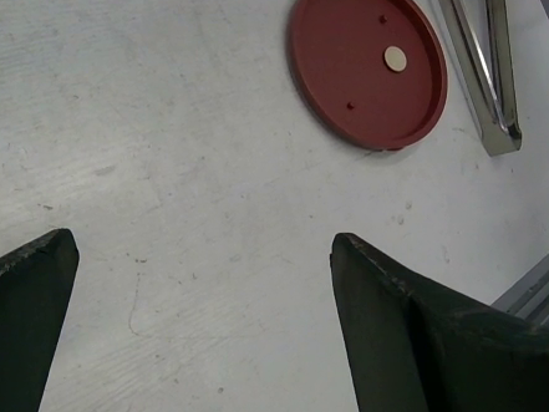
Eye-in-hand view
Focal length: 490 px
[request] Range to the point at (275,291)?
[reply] 31.2 cm
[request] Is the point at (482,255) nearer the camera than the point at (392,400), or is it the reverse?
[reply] the point at (392,400)
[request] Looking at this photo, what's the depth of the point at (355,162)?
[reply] 36.9 cm
